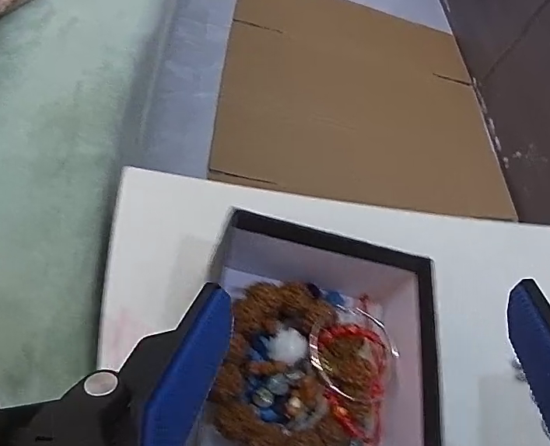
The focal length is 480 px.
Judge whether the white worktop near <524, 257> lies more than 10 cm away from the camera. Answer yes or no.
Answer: Yes
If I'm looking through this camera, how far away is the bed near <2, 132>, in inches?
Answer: 10 in
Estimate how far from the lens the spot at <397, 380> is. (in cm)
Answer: 22 cm
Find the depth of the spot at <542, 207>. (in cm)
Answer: 93 cm
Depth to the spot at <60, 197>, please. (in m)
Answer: 0.26 m
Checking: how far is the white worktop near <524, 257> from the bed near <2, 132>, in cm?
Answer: 38 cm
